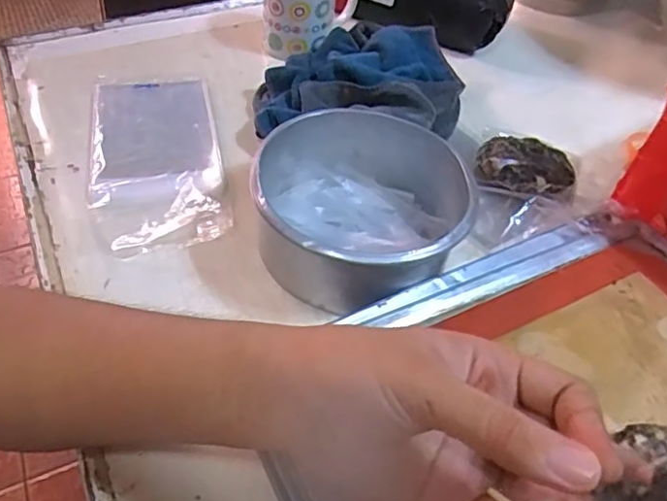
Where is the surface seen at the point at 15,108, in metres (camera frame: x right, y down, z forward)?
(-0.330, -0.146, 0.579)

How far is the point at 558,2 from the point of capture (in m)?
0.85

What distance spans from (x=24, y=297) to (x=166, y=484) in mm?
137

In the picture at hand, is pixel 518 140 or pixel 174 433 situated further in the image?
pixel 518 140

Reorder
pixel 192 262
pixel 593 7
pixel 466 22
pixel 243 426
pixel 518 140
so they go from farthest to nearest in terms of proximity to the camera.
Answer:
1. pixel 593 7
2. pixel 466 22
3. pixel 518 140
4. pixel 192 262
5. pixel 243 426

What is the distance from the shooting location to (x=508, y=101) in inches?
26.93

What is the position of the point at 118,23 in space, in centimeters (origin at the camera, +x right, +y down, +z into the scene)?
(-26.7, -28.2, 70.0)

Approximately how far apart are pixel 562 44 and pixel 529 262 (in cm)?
45.0

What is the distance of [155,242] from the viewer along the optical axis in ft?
1.54

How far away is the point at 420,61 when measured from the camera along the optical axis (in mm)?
629

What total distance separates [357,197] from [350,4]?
34.5 cm

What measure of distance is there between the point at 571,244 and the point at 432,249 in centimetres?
13.4

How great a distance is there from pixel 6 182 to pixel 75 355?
1662 mm

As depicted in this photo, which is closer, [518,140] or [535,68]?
[518,140]

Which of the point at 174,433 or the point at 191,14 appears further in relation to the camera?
the point at 191,14

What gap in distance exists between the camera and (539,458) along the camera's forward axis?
23.3 centimetres

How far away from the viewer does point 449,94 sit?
61.8 centimetres

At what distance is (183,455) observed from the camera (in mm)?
370

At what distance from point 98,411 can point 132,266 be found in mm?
167

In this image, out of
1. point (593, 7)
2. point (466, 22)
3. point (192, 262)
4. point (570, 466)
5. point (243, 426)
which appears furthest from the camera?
point (593, 7)

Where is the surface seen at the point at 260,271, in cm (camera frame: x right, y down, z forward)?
(-5.7, 1.5, 46.5)

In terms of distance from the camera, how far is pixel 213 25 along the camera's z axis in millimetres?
723

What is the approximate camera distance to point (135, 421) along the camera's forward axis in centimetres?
30.8
